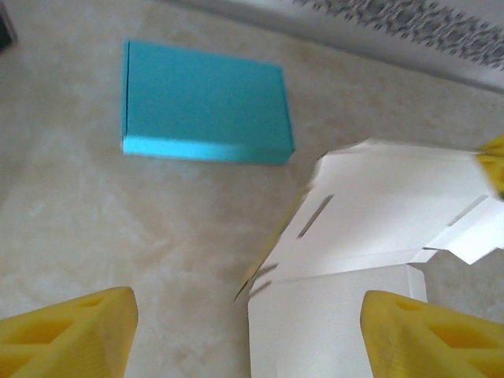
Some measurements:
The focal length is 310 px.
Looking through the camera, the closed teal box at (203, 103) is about 14.0 in away.
